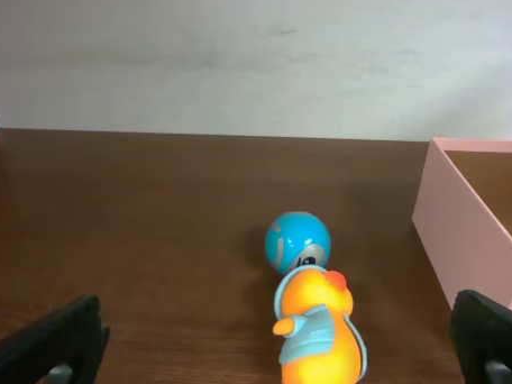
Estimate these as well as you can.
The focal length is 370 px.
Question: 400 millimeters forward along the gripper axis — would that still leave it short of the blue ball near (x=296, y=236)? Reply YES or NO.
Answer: NO

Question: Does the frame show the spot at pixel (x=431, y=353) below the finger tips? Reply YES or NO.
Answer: YES

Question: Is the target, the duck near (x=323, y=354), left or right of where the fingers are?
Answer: Right

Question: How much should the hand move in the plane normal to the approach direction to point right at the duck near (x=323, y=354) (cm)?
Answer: 2.6 centimeters right; 11.9 centimeters down

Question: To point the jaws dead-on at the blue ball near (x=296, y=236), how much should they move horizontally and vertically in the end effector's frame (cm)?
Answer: 1.3 centimeters right; 10.8 centimeters down

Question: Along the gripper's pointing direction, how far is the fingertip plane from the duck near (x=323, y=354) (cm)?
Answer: 8.2 centimeters

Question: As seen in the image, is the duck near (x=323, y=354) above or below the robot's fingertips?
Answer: Below

